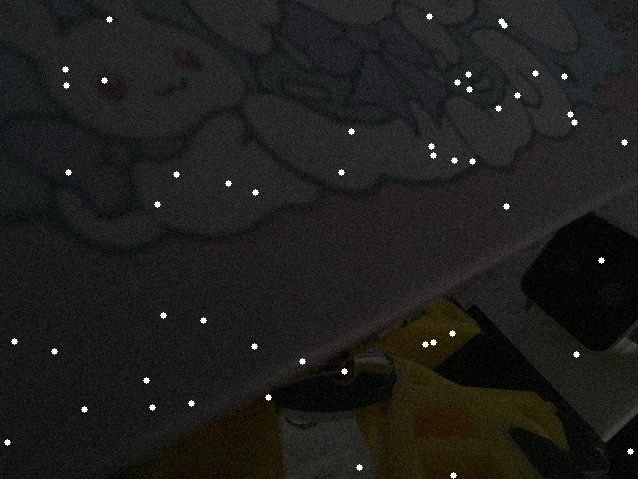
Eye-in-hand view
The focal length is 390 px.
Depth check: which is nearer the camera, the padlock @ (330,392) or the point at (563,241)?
the padlock @ (330,392)
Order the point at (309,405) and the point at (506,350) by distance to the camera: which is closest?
the point at (309,405)
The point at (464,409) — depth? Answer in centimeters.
6.8 centimetres
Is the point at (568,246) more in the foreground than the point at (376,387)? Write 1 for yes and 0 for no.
0
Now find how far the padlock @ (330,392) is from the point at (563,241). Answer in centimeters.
13.1 centimetres
